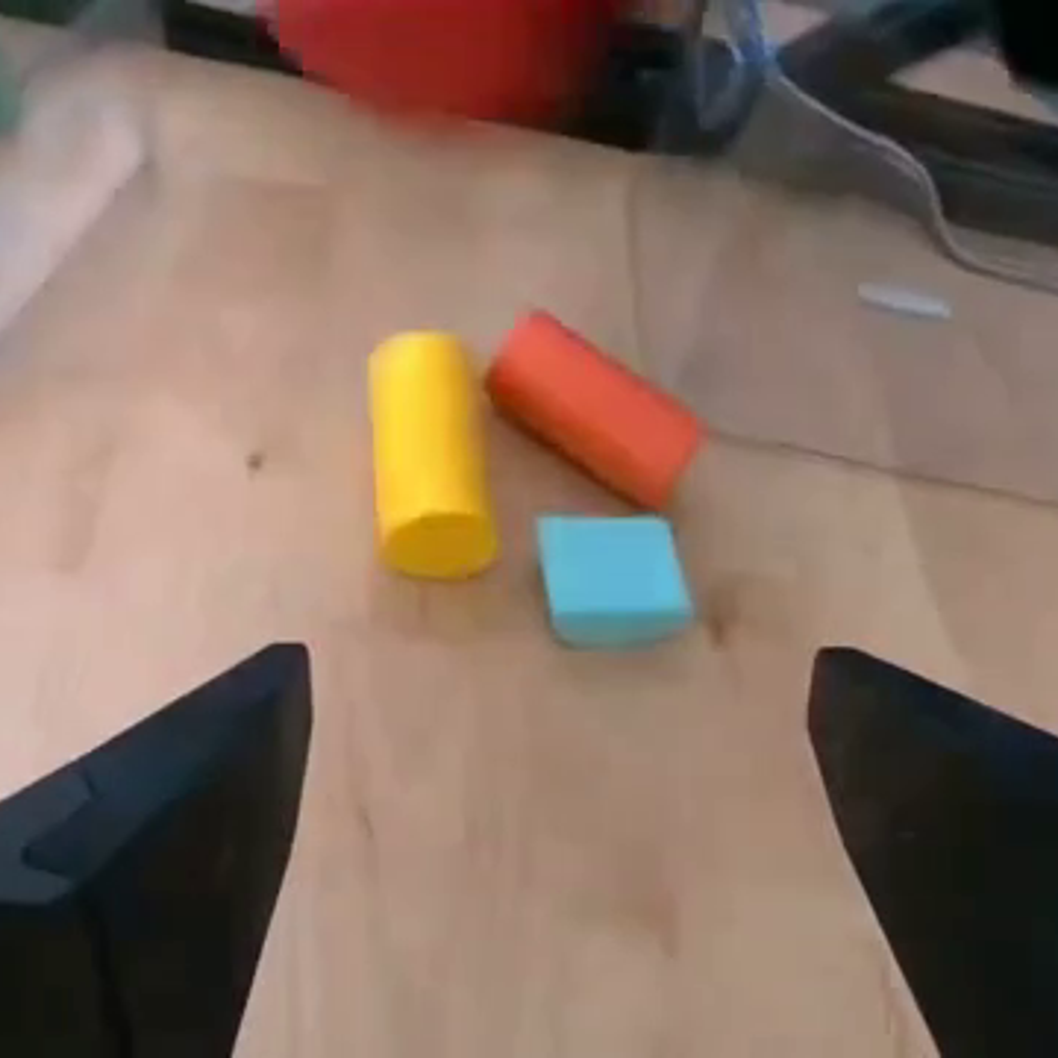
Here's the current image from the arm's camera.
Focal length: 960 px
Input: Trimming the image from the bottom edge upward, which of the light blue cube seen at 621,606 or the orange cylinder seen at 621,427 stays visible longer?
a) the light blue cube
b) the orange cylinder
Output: b
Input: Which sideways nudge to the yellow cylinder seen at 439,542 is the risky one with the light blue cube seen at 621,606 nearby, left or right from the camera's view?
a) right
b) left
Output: a
